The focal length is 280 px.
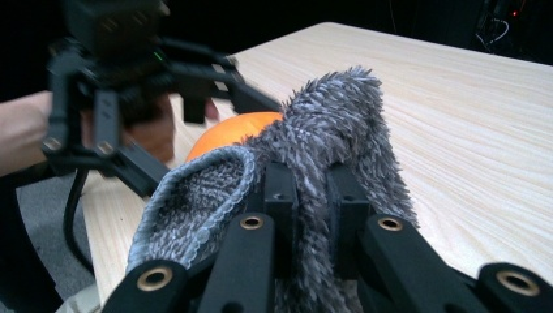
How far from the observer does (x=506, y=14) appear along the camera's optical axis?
56.02 inches

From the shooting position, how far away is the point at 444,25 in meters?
1.313

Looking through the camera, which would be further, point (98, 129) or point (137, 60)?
point (137, 60)

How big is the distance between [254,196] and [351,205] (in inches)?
1.10

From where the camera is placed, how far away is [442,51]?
19.08 inches

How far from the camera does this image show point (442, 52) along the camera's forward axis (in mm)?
481

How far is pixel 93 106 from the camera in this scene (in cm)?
16.3

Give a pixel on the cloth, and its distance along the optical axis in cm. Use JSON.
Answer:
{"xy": [326, 131], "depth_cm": 9.2}

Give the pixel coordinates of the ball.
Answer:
(238,128)

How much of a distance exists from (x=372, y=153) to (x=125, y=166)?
115mm

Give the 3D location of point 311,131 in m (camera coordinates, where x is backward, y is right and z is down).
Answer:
(-0.091, 0.011, -0.008)

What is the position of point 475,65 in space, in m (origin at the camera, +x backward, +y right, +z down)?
(-0.428, 0.303, -0.138)

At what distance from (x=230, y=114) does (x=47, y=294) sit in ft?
1.284

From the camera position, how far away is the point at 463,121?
32.7cm

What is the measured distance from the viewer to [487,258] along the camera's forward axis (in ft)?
0.667

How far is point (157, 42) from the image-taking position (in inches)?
8.05

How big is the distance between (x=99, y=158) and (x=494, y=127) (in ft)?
1.231

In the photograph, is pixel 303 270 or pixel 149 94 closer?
pixel 303 270

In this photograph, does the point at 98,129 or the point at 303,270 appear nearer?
the point at 303,270
